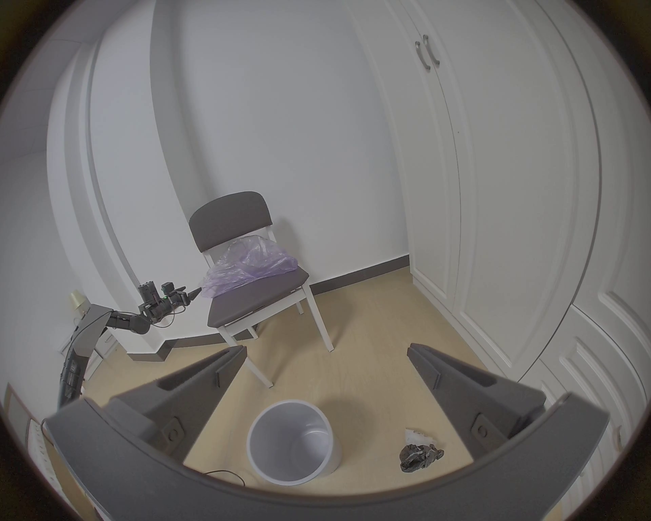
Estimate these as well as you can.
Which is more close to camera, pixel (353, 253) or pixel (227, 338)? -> pixel (227, 338)
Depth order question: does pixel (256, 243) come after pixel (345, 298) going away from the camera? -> nope
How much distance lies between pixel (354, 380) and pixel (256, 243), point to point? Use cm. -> approx. 70.0 cm
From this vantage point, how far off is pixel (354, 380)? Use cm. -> approx. 62.7 cm
